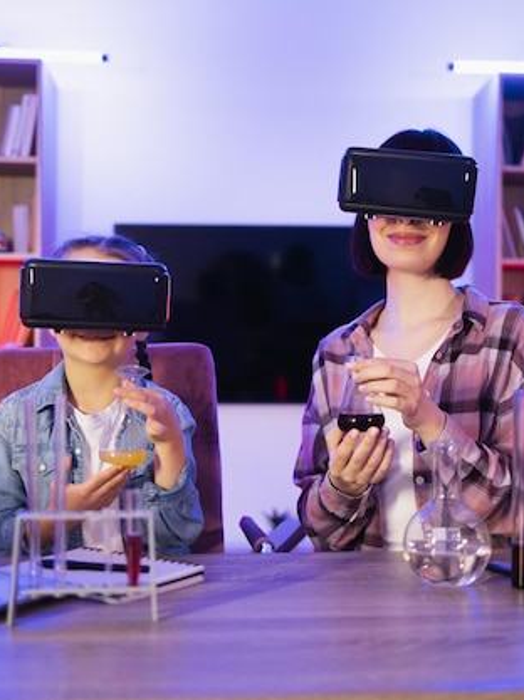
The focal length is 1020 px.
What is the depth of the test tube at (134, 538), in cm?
118.3
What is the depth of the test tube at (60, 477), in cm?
121.6
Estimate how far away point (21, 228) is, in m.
4.172
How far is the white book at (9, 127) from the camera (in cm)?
412.1
